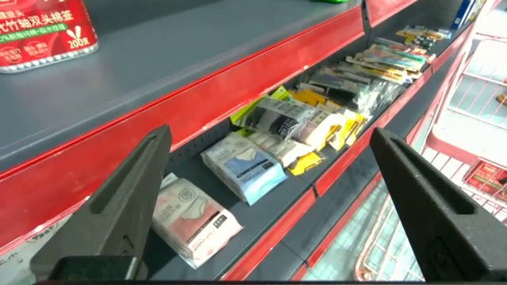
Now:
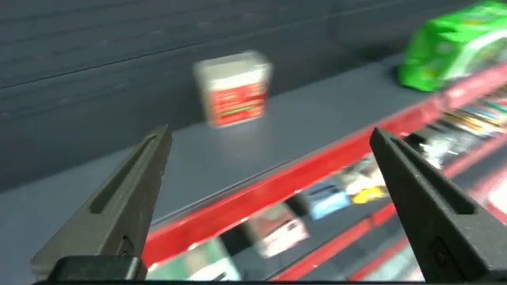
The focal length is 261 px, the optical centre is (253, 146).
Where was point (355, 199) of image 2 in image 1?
[293, 171]
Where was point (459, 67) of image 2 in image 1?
out of view
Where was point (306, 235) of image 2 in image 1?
[240, 227]
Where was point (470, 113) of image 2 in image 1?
[388, 64]
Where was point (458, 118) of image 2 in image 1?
[378, 69]
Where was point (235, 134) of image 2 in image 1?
[41, 81]
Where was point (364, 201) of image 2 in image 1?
[302, 171]
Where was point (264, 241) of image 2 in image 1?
[189, 246]
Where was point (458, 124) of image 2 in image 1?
[379, 75]
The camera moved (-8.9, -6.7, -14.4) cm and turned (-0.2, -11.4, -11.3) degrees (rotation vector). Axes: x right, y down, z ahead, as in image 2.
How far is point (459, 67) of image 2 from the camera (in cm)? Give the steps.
Same point in image 1: out of view, so can't triangulate
Depth by eye ~ 42.5 cm
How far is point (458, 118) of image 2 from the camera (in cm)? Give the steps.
Same point in image 1: (378, 69)
Lens distortion: small
With the camera's turn undone = (378, 69) rotated by (0.2, 11.4, 11.3) degrees = (465, 93)
Disparity in y = 93 - 118 = -25 px
Pixels from centre = 93 - 146 = -53 px
Depth = (focal length * move down - pixels from centre * move ahead) / disparity = (261 * (-6.7) - (-53) * (-14.4)) / (-25) = (-1748.7 - 763.2) / (-25) = -2511.9 / (-25) = 100.5 cm
